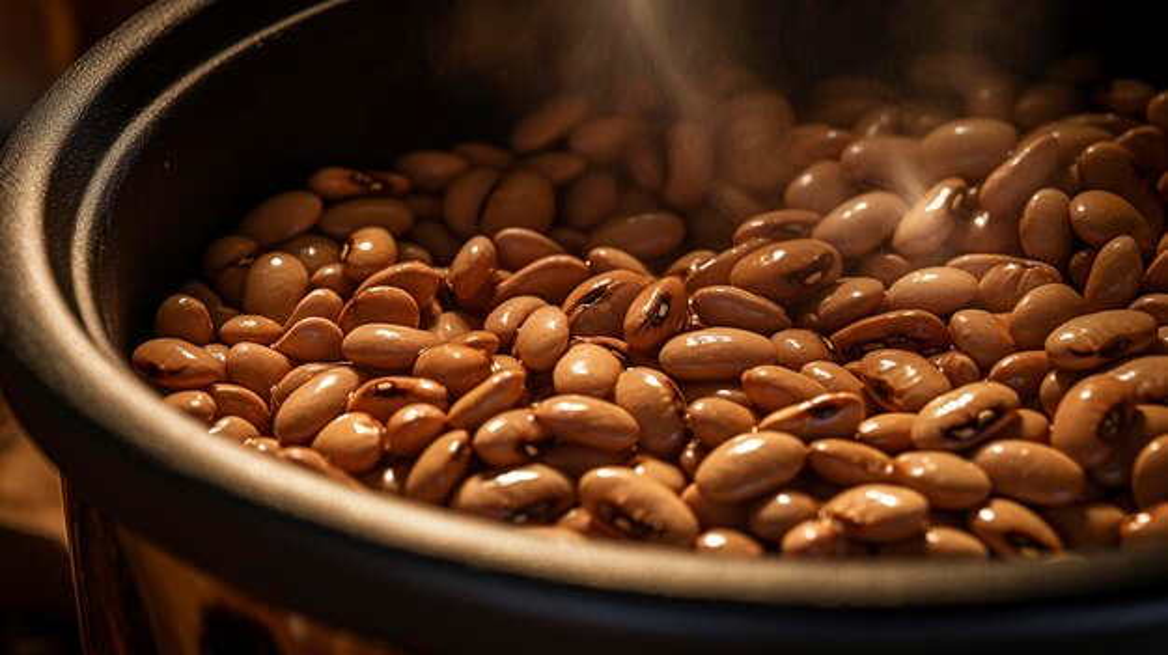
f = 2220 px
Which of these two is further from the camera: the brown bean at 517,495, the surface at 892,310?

the surface at 892,310

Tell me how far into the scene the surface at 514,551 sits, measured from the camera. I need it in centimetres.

21.1 centimetres

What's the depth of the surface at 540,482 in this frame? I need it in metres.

0.252 metres

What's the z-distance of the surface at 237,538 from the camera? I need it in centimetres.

21.7 centimetres

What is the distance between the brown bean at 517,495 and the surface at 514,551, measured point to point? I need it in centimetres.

4.0 centimetres

